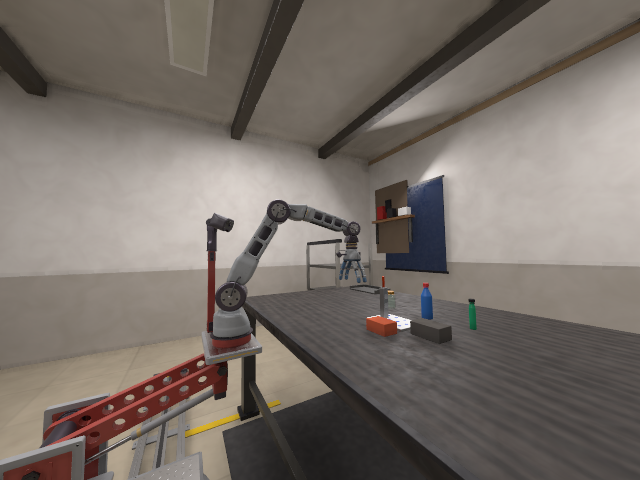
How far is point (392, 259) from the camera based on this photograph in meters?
4.674

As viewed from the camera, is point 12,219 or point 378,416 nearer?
point 378,416

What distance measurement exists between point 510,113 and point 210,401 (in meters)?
4.687

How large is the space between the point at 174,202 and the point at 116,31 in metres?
1.907

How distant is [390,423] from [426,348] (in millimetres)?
434

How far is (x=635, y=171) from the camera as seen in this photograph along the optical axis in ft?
7.133

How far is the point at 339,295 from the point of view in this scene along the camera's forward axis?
187.2cm

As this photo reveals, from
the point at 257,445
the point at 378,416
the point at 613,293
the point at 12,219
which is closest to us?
the point at 378,416

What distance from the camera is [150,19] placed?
211.4 cm

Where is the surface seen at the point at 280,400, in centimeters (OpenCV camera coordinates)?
(-32.8, 133.2, 191.2)

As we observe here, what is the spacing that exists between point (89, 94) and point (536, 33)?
5.259 meters

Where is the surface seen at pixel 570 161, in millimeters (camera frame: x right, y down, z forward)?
(2770, -868, 2547)

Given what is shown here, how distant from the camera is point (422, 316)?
1.180 meters

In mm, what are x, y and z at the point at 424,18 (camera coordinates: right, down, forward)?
(972, -2059, 2141)

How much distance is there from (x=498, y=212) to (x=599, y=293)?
1.280 meters

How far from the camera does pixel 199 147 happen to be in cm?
365.2

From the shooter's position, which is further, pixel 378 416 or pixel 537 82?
pixel 537 82

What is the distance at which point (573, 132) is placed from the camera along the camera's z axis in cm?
253.0

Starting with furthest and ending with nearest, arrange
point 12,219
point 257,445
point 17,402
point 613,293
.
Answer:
point 12,219, point 613,293, point 17,402, point 257,445

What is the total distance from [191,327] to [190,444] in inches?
87.35

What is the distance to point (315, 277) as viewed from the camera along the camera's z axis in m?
4.501

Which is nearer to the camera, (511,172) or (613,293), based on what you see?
(613,293)

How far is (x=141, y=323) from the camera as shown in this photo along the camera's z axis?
10.278 ft
